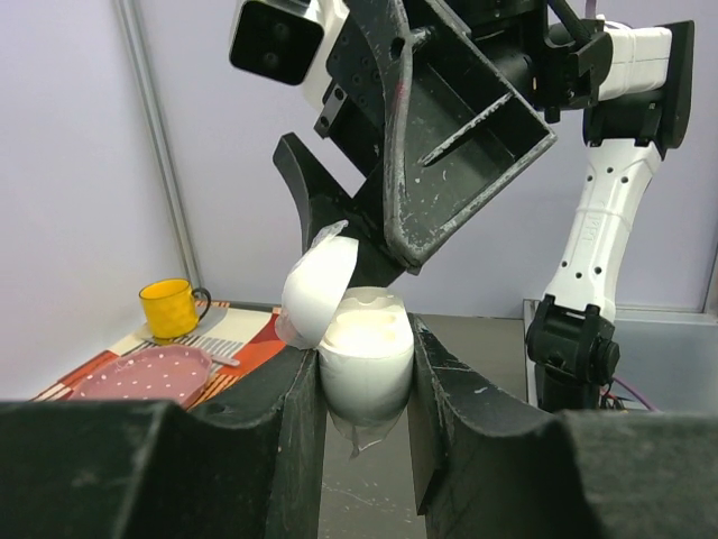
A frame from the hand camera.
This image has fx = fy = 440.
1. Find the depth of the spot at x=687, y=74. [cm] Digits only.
42.5
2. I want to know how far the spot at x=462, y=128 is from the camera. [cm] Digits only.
15.3
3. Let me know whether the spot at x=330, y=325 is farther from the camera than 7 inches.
No
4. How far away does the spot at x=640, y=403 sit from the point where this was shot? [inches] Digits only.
21.4
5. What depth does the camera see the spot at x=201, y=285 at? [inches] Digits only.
40.6
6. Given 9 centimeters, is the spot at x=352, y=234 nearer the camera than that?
No
